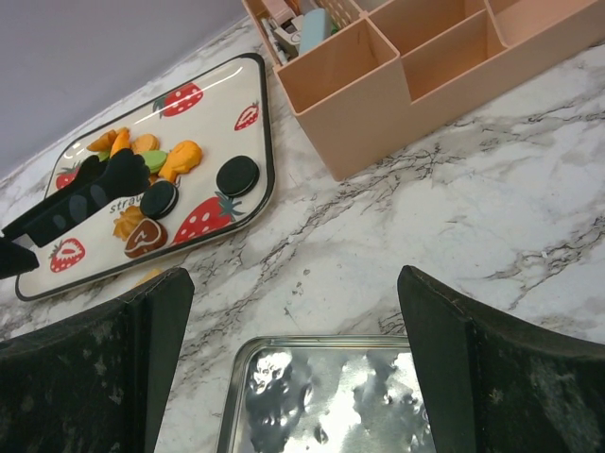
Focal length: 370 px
- Taking the point where the gripper's fingers meet when closed as the origin, give the x, y, z location of the black round cookie in millimetres along the camera axes, x right, y down, z forward.
= (-155, -52, 258)
